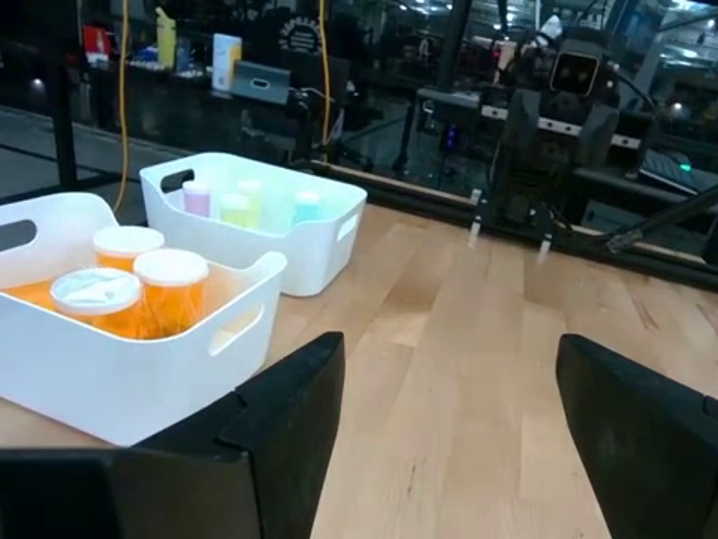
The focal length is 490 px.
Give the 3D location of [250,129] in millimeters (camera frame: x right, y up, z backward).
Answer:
(-480, 627, -2239)

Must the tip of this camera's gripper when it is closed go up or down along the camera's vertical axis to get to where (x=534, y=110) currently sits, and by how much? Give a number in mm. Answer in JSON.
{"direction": "up", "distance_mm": 188}

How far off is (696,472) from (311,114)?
2140mm

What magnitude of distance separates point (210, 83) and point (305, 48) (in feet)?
1.50

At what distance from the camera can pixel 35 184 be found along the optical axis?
101.00 inches

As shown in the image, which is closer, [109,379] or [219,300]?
[109,379]

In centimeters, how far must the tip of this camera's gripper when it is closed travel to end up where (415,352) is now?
31.5

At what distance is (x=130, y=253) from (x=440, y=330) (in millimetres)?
266

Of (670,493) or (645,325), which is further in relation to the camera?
(645,325)

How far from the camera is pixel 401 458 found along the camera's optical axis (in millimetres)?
307

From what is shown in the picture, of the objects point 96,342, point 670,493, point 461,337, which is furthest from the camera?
point 461,337

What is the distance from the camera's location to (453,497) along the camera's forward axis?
11.17 inches

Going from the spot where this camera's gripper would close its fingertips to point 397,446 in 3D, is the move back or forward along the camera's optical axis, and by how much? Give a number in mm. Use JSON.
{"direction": "forward", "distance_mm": 208}

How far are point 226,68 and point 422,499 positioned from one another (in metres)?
2.14

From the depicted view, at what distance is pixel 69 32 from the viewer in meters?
2.62

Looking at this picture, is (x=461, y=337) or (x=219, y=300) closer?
(x=219, y=300)

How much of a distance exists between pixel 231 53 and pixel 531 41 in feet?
5.91

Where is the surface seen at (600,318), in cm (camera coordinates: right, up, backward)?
(27.7, -5.6, -52.8)

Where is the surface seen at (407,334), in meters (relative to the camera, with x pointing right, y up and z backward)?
(0.045, -0.059, -0.440)

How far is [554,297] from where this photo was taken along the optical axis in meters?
0.56

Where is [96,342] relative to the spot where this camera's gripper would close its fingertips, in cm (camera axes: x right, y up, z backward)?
(-15.3, -1.6, -14.9)

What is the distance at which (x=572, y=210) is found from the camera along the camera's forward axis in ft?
3.40

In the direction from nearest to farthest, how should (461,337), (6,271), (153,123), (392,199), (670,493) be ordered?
(670,493), (6,271), (461,337), (392,199), (153,123)

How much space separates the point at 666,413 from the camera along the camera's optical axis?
6.3 cm

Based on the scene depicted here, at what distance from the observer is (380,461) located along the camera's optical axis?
30.3cm

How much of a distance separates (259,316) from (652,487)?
28.2 centimetres

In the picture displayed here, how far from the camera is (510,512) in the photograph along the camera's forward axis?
27.8 centimetres
